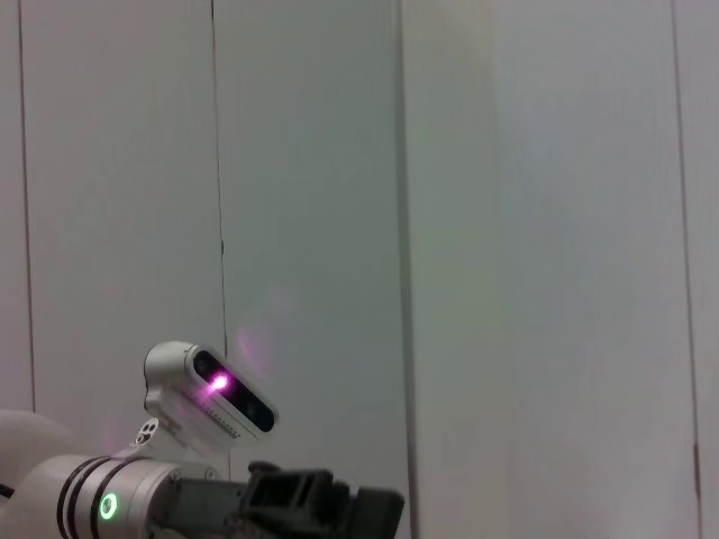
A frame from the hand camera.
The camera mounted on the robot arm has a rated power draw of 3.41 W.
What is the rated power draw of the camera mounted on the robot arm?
The rated power draw of the camera is 3.41 W.
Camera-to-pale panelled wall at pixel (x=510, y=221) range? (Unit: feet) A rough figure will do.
3
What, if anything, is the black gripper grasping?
Nothing visible.
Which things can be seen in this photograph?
A pale panelled wall, a white robot arm, a camera mounted on the arm and a black gripper are in view.
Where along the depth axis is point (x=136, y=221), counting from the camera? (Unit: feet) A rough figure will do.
5
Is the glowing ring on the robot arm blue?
No, it is green.
